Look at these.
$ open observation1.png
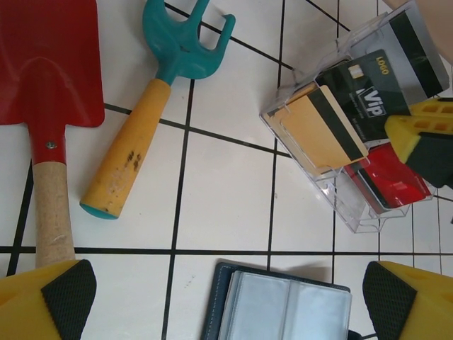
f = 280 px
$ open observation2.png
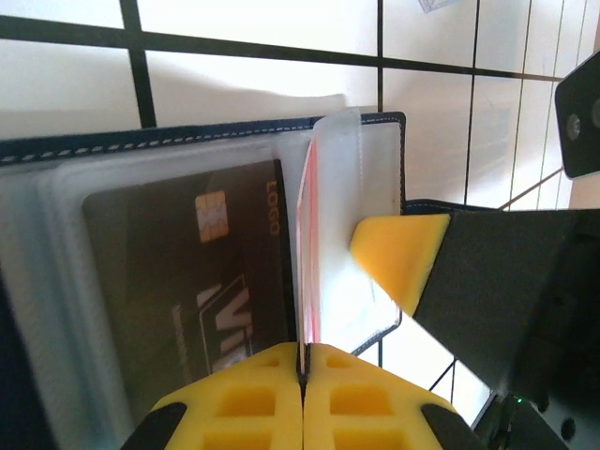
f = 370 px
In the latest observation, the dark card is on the left.
